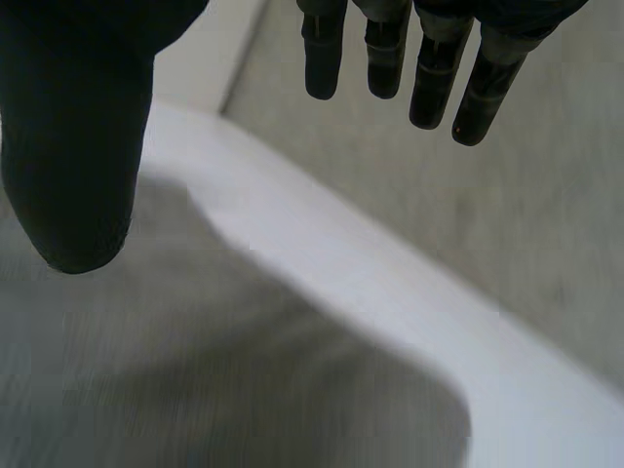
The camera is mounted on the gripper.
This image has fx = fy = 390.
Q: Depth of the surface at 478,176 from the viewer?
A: 61.0 cm
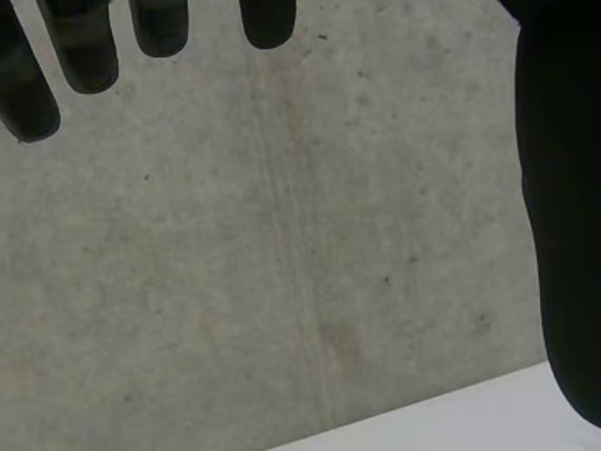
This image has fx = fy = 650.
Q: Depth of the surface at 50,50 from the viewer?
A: 62.6 cm
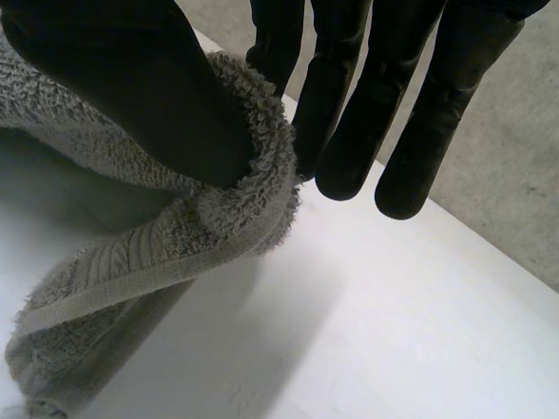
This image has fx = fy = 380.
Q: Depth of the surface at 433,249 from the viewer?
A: 49.4 cm
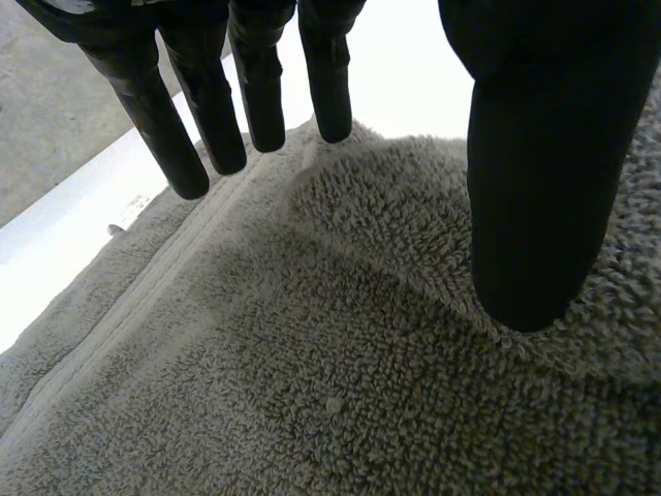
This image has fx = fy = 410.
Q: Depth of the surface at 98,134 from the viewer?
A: 53.8 cm
